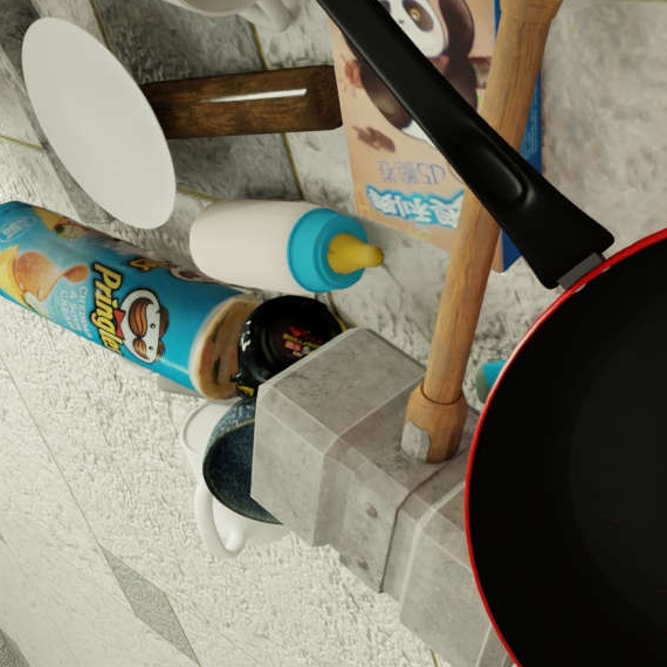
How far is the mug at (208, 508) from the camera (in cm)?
78.2
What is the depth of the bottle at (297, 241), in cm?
59.2
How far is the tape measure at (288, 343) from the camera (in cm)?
64.4
